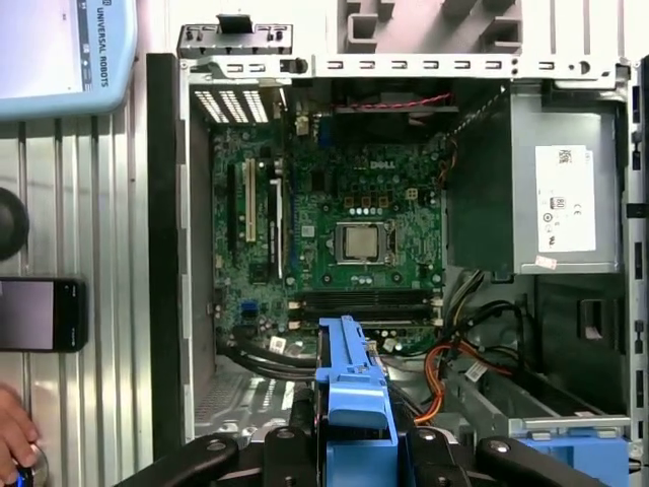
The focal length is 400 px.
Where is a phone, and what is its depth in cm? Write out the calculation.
Position in the image: (44, 311)
Endpoints: (44, 278), (44, 351)
Size in pixels = 351 - 278 = 73 px
True size: about 7.8 cm
Depth = focal length * true size / size in pixels = 400 * 7.8 / 73 = 42.7 cm
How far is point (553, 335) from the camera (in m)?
0.411
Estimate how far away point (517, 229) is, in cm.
29.2
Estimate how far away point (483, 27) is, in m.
0.445
